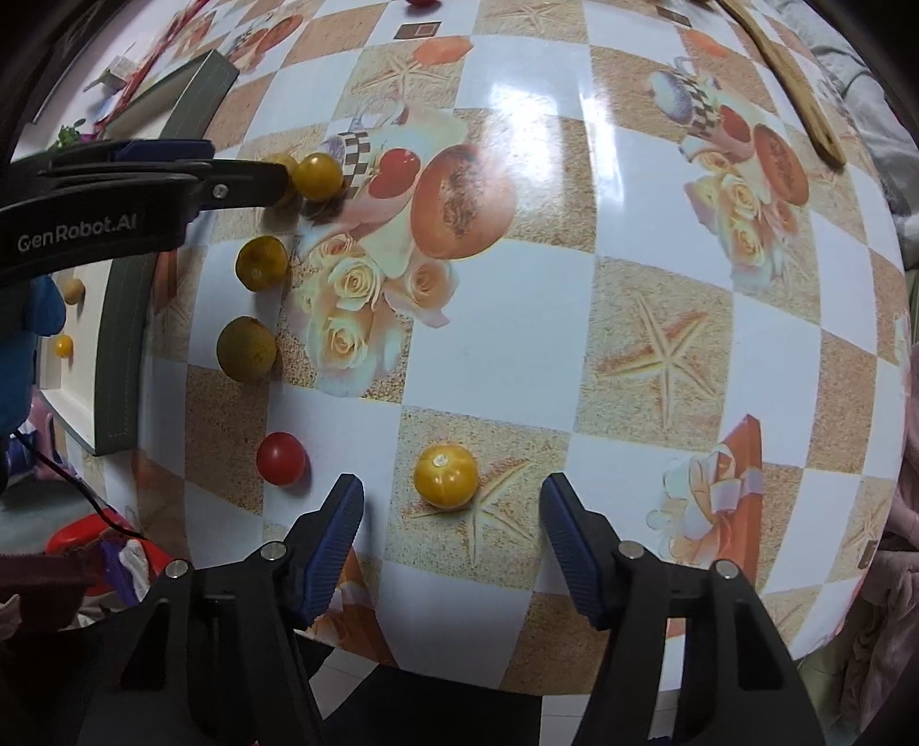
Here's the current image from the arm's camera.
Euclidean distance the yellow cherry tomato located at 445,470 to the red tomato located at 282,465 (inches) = 3
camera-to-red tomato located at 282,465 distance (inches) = 5
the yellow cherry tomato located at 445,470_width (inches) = 1
